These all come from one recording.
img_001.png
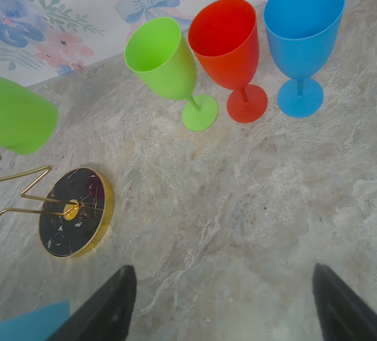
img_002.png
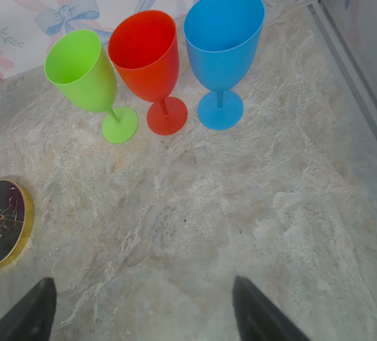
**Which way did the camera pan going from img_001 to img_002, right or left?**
right

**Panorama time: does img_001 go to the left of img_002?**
yes

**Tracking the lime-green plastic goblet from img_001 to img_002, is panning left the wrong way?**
no

